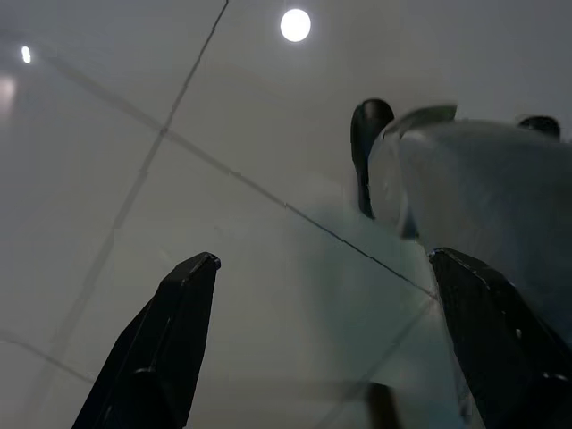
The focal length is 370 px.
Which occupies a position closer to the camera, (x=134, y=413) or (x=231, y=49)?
(x=134, y=413)

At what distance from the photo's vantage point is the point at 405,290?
2.043 ft

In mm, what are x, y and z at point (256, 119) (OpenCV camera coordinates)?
(-52, -152, 589)

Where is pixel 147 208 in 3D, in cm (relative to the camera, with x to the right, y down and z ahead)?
(-24.0, -0.8, 61.4)

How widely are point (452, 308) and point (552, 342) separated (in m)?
0.031

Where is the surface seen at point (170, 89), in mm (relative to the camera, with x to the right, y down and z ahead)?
(-189, -197, 579)

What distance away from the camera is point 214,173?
0.599 meters

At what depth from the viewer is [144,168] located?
602 mm

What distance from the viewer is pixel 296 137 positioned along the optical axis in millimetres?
594

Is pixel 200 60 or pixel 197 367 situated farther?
pixel 200 60

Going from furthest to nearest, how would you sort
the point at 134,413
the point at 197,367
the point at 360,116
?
the point at 360,116
the point at 197,367
the point at 134,413

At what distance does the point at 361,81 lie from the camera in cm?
57.1

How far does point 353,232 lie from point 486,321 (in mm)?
548

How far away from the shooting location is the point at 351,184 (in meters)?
0.608

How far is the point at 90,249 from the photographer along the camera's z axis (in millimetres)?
640

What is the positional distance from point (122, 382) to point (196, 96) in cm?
57.3

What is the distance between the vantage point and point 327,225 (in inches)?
24.56

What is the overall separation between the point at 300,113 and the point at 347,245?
0.755ft

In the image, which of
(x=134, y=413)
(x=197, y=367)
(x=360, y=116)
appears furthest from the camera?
(x=360, y=116)

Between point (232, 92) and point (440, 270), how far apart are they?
1.747ft

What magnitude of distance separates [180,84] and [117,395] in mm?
580

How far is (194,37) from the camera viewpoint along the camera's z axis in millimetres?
561
